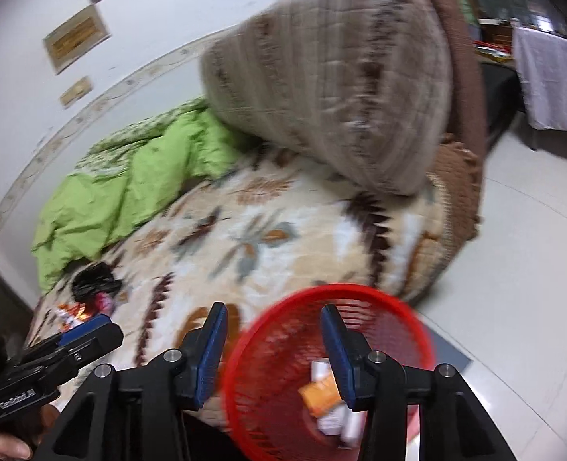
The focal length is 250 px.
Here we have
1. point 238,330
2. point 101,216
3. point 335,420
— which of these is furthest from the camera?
point 101,216

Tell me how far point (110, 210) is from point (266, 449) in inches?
33.83

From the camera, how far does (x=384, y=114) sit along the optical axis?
0.244 metres

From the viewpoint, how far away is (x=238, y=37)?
16.37 inches

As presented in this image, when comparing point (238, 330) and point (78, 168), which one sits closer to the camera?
point (238, 330)

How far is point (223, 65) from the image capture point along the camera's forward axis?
0.535 m

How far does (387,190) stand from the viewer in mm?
337

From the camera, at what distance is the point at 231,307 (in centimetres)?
31.5

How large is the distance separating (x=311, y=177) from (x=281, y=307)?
0.324 meters

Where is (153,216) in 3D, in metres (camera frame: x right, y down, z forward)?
(-0.451, -0.053, 0.766)

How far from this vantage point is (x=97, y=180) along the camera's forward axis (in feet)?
2.350

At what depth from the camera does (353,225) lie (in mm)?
347

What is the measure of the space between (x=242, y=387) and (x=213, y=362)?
181mm

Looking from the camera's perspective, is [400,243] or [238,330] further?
[400,243]

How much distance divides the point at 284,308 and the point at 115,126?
1147 millimetres

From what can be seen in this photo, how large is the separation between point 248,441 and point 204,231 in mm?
432

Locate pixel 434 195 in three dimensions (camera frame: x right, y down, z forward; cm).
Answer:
(25.1, -6.1, 34.9)

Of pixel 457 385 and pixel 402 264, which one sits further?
pixel 402 264

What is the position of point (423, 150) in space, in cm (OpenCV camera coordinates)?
(18.4, -10.6, 27.1)

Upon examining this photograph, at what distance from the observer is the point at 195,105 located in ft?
2.704

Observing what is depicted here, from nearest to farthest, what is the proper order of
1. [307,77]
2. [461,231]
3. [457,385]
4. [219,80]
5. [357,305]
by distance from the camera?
[457,385]
[357,305]
[307,77]
[461,231]
[219,80]

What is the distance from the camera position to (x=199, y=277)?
0.387 metres

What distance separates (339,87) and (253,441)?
412 millimetres
